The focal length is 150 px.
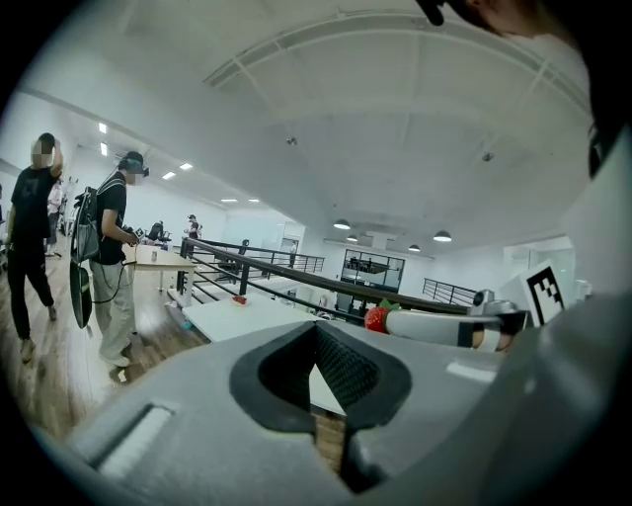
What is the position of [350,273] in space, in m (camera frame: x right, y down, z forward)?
(2.115, 1.374, 8.772)

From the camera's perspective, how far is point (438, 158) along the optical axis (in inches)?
90.78

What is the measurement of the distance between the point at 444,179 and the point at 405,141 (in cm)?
149.0

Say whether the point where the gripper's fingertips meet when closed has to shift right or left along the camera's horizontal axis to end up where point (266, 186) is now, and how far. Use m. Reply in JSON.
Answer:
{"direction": "left", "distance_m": 1.172}

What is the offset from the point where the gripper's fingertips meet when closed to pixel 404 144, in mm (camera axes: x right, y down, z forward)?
(1810, -2206, 2276)

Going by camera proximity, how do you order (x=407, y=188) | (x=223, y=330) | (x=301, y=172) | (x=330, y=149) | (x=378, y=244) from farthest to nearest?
(x=378, y=244) → (x=301, y=172) → (x=407, y=188) → (x=330, y=149) → (x=223, y=330)

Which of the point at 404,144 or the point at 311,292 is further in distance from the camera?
the point at 311,292

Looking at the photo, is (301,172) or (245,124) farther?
(301,172)

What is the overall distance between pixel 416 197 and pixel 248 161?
4534 millimetres

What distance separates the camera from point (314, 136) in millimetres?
2768

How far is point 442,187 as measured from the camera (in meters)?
3.000

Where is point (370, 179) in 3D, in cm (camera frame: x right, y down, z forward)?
(156.3, -199.3, 379.9)

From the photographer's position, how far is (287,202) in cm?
424.8

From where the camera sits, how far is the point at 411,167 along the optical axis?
2.888m

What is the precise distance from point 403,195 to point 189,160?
16.826 feet

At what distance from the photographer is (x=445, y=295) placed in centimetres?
491.0

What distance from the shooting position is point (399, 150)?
2566mm

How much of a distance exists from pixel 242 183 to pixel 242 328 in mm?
2930

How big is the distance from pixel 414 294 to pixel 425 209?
547.2cm

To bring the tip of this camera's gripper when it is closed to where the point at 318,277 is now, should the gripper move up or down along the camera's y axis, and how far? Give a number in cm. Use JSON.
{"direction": "down", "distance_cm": 15.7}

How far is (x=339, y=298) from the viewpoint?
9062 millimetres

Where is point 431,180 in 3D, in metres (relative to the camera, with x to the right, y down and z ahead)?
(2.922, -1.768, 2.991)

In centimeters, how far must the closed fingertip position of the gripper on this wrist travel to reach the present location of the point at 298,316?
98.2

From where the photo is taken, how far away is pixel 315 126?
2.488 m

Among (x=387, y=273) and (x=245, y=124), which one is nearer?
(x=245, y=124)

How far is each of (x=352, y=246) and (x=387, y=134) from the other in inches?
264.98

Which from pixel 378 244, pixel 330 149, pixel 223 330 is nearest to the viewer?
pixel 223 330
